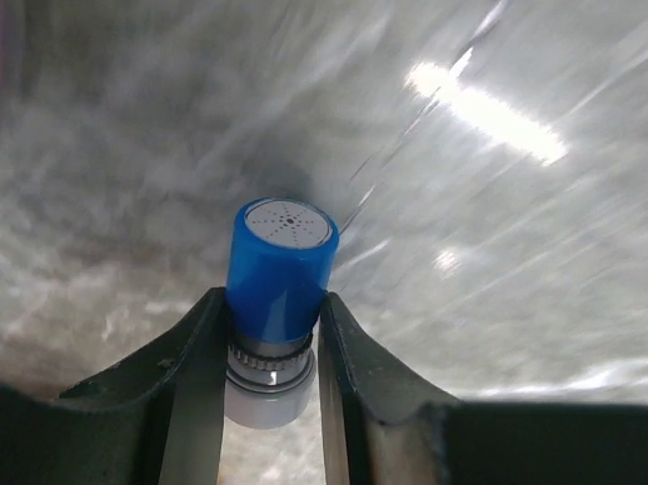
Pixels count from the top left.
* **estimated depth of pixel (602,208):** 14.5 centimeters
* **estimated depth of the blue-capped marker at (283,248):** 11.8 centimeters
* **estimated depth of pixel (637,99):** 12.8 centimeters
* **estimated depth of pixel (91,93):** 12.7 centimeters
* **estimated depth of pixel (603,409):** 3.3 centimeters
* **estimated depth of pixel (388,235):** 15.1 centimeters
